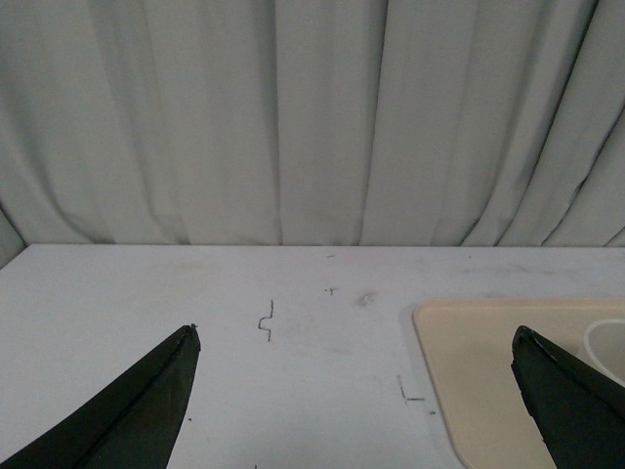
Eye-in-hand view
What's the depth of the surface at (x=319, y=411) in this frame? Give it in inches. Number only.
14.3
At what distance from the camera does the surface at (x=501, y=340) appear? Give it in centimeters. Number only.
44.1
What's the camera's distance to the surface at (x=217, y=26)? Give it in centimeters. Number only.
40.9
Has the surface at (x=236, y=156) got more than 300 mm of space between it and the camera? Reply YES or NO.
YES
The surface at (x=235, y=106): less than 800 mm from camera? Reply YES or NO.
YES
